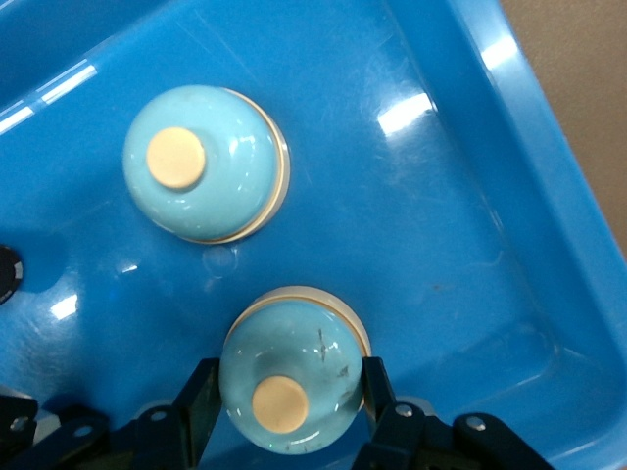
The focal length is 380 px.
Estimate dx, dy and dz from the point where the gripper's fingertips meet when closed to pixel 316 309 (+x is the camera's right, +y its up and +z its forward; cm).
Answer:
(1.1, 3.2, -2.0)

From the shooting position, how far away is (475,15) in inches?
4.94

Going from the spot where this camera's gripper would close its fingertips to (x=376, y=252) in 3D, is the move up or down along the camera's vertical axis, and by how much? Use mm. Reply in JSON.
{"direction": "up", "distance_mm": 53}

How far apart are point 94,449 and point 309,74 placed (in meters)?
0.15

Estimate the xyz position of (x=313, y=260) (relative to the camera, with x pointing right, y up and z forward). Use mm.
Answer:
(-1, -11, 169)

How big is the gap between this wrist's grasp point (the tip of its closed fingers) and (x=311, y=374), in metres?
0.04

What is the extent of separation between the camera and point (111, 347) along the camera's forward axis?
0.18 m

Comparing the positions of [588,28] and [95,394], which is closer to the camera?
[588,28]

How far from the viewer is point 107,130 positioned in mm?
172

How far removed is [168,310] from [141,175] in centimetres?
7.2

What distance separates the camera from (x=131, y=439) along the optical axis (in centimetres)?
10.7

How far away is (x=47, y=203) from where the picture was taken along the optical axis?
17.9 cm

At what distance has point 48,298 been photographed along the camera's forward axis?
0.601 feet

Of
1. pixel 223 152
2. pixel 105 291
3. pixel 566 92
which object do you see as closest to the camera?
pixel 223 152

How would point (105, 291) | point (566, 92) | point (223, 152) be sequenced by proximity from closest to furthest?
point (223, 152) < point (566, 92) < point (105, 291)

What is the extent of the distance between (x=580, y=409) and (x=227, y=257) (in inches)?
6.06

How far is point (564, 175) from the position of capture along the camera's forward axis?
5.00 inches

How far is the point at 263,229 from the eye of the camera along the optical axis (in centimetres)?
17.0

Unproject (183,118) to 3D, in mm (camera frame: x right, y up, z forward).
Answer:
(-46, 41, 132)

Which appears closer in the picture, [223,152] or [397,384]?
[223,152]

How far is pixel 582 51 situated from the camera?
0.501 feet

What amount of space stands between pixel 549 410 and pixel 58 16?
9.83 inches

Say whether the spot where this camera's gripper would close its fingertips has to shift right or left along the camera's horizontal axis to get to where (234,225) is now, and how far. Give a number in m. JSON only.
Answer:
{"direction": "left", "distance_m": 0.020}

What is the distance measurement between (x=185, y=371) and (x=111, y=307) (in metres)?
0.05

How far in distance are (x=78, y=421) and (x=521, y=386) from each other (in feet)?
0.54

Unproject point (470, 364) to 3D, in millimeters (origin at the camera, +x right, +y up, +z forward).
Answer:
(68, -57, 166)

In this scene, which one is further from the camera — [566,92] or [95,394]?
[95,394]
